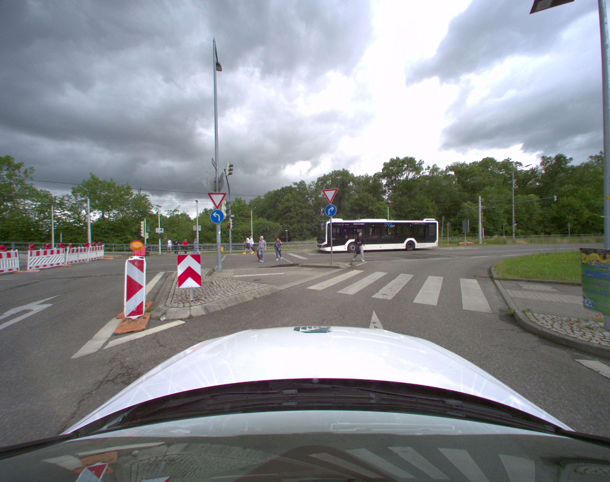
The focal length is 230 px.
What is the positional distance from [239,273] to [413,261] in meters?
9.52

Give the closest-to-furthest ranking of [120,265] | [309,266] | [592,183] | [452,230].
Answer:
[309,266], [120,265], [452,230], [592,183]

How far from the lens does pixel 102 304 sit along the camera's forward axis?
5.41m

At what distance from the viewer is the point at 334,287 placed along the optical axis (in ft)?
22.9

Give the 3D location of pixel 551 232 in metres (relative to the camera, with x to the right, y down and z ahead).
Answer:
(62.81, -1.86, 59.13)

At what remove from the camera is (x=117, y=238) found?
32677mm

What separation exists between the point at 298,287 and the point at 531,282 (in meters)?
7.17

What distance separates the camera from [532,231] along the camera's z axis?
2152 inches

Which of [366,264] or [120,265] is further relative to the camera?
[120,265]

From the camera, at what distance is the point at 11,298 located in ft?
19.9

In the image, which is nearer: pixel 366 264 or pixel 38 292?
pixel 38 292

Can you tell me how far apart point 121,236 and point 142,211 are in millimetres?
4497

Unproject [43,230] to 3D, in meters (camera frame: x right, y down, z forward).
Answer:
(-34.08, -1.20, 29.24)

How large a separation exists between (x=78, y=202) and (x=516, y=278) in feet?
165

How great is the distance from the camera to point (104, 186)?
3349 cm

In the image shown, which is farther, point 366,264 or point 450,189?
point 450,189

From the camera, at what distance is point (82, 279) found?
8983 millimetres

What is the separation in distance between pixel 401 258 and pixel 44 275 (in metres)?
18.3

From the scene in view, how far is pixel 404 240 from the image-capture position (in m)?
21.5

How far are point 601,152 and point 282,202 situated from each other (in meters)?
64.0

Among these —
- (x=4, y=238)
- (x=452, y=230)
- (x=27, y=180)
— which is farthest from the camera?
(x=452, y=230)

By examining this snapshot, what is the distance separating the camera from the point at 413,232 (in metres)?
24.0

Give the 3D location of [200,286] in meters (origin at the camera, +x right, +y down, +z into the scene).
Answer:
(-2.52, 1.07, 5.32)
